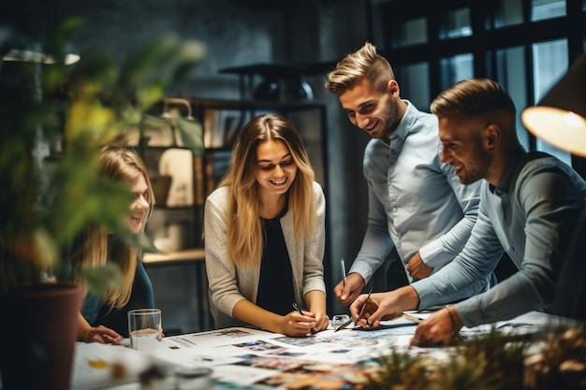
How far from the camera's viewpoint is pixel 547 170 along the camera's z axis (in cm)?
191

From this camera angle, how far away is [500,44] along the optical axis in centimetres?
441

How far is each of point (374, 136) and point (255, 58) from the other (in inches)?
137

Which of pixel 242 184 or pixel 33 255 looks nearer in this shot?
pixel 33 255

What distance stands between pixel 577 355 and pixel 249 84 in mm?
4747

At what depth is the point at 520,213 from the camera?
6.61 feet

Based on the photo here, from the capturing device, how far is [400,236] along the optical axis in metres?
3.00

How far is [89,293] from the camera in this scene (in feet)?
7.65

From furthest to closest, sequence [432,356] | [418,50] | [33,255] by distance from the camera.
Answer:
[418,50] → [432,356] → [33,255]

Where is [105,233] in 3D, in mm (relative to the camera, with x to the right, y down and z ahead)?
(-622, 127, 2293)

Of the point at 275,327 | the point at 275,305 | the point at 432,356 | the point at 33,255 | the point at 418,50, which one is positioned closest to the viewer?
the point at 33,255

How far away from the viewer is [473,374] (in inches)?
51.2

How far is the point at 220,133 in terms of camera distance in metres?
5.48

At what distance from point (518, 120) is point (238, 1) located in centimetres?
271

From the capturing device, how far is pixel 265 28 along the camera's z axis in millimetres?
6195

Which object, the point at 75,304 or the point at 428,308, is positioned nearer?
the point at 75,304

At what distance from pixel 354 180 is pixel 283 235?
360 centimetres

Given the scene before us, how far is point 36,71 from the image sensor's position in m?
1.33

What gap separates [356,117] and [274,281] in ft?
2.42

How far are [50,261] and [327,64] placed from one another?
458 cm

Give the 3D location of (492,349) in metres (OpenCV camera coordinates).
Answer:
(0.43, 0.33, 1.49)

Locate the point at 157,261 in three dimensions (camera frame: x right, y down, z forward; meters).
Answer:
(-0.96, 0.47, 4.89)

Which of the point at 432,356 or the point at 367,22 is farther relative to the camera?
the point at 367,22
